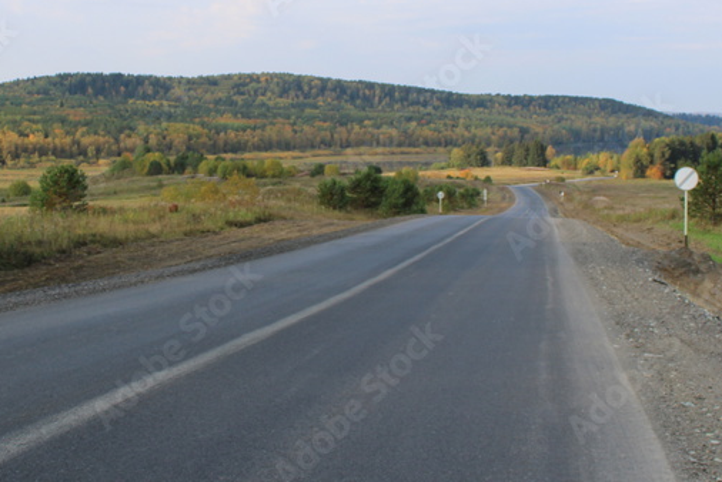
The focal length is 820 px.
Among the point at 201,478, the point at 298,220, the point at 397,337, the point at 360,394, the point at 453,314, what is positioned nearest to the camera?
the point at 201,478

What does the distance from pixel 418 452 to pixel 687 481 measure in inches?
62.3

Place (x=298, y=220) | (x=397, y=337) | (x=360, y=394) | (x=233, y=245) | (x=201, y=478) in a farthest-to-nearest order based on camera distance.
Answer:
(x=298, y=220) → (x=233, y=245) → (x=397, y=337) → (x=360, y=394) → (x=201, y=478)

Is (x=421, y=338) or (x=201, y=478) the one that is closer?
(x=201, y=478)

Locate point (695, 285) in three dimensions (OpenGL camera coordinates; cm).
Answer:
(689, -87, -1851)

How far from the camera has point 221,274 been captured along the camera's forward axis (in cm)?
1642

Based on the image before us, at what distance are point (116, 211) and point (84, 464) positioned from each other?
99.1ft

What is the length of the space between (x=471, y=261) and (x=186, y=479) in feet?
53.9

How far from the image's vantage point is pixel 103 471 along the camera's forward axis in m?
4.65

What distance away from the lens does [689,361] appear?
9447 mm

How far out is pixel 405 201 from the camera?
66.3 meters

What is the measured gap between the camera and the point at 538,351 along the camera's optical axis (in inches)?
369

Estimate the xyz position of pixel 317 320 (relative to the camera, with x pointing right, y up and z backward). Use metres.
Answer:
(-0.59, -1.00, -10.64)

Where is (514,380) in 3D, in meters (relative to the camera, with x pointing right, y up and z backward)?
(1.34, -1.23, -7.84)

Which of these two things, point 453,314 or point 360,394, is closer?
point 360,394

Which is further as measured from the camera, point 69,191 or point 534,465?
point 69,191

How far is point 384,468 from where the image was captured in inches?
202

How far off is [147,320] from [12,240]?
43.0 feet

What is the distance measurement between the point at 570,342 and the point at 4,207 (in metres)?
61.2

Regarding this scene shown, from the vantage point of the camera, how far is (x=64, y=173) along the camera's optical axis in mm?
39247

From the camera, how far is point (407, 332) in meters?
10.1

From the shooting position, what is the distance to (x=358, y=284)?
48.5 ft

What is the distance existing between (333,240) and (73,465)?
23.0 meters
